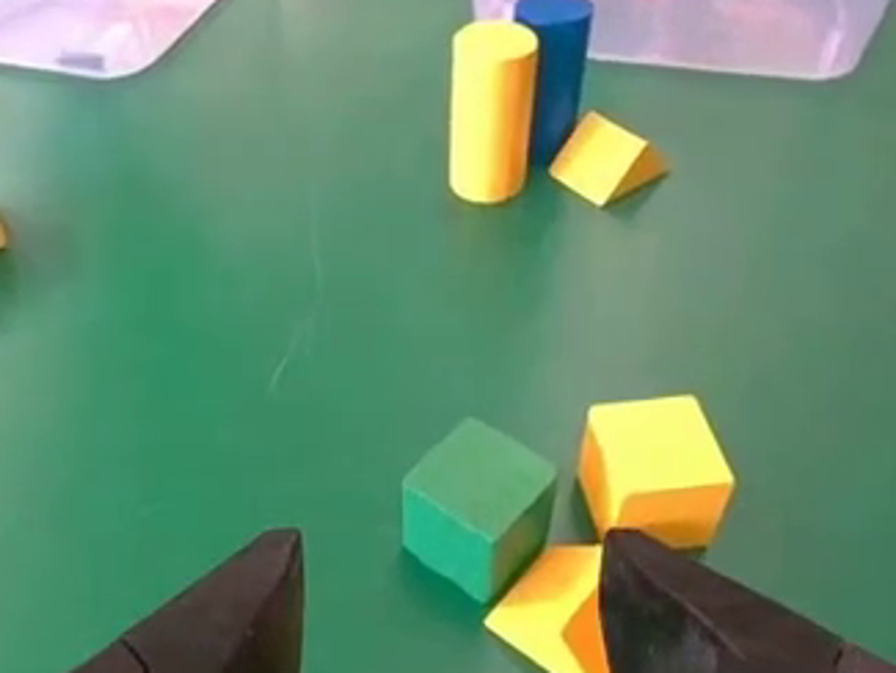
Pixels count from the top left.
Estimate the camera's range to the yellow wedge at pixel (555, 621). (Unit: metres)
It's 0.217 m away.
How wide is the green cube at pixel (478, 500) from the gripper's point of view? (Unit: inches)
The green cube at pixel (478, 500): about 1.6 in.
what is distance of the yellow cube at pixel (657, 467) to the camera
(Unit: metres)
About 0.227 m.
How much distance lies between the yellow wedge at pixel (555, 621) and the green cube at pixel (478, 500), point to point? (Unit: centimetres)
Looks like 3.5 cm.
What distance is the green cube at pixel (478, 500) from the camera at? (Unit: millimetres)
Roughly 222 mm from the viewpoint.
